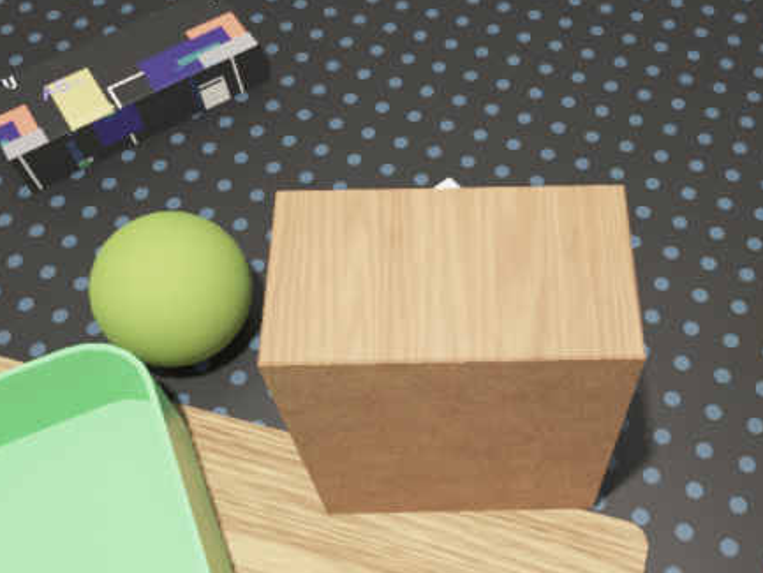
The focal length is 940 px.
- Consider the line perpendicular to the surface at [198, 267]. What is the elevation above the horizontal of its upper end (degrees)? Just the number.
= 54
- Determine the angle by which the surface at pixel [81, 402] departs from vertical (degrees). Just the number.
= 1
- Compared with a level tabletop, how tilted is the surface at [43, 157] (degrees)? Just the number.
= 90
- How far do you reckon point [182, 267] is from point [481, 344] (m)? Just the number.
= 0.158
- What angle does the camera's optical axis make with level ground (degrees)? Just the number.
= 60
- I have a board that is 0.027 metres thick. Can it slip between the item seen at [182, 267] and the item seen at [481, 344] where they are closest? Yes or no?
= Yes.
